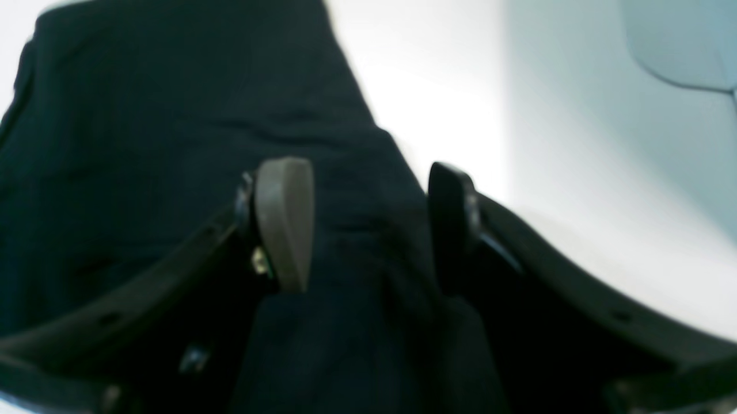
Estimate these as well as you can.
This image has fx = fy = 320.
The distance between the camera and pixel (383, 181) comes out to 16.1 centimetres.
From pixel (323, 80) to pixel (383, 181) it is 6.7 centimetres.
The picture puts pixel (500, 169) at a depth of 16.0 centimetres.
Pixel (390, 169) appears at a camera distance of 16.2 centimetres.
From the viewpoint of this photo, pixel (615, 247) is 14.9 centimetres away.
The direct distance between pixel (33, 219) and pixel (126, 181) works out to 5.3 centimetres.
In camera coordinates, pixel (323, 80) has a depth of 17.5 centimetres.
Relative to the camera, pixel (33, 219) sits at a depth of 16.5 centimetres.
